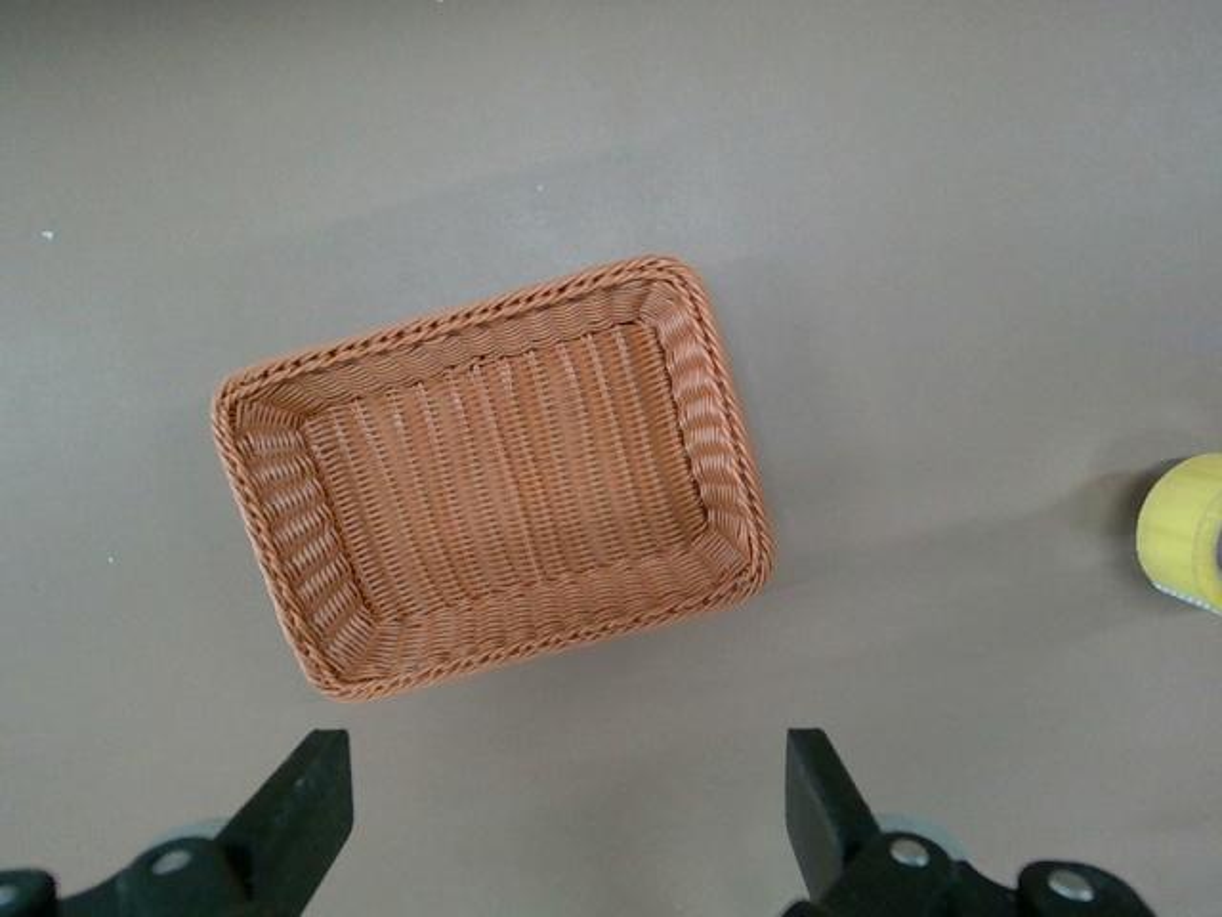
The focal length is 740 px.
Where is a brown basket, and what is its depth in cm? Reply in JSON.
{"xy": [503, 478], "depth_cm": 55.3}
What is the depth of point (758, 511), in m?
0.50
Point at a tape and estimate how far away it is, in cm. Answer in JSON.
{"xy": [1180, 511], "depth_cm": 51.4}
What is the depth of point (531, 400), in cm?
54.4
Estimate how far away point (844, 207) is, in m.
0.53
